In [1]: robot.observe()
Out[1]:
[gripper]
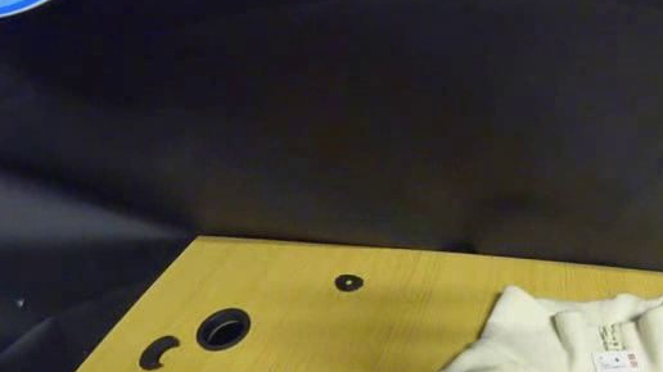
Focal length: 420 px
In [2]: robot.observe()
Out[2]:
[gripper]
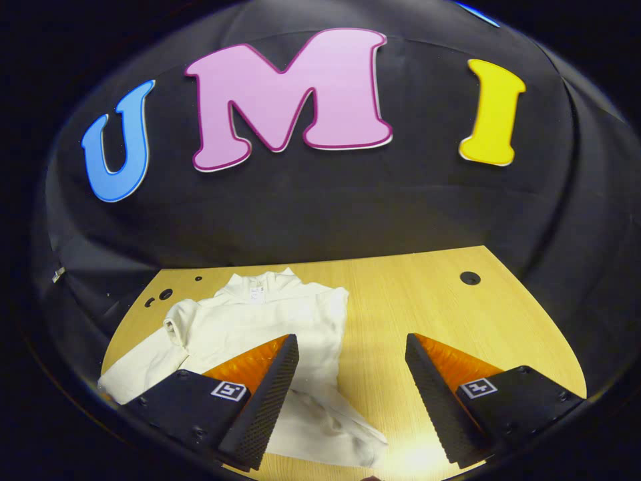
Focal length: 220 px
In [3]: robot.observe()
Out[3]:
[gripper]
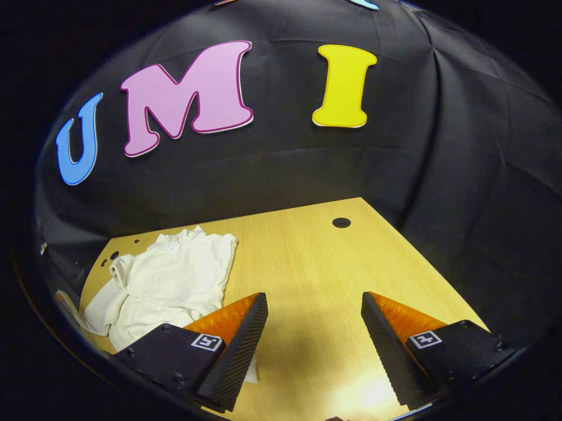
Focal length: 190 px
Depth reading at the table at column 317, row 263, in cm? 40.2
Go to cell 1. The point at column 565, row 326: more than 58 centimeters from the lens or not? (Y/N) N
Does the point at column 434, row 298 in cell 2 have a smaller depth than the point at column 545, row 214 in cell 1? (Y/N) N
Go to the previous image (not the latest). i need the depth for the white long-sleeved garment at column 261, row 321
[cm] 39.4
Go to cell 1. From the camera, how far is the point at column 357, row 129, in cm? 28.7
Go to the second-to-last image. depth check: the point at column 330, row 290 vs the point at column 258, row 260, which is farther point at column 258, row 260
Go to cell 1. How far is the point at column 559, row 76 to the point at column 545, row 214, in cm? 13.5
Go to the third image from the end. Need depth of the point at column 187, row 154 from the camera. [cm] 32.4
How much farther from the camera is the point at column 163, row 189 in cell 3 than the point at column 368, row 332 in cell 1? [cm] 19.8
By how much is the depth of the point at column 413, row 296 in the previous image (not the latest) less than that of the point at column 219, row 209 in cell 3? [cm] 18.8
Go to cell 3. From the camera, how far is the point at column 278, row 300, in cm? 32.7
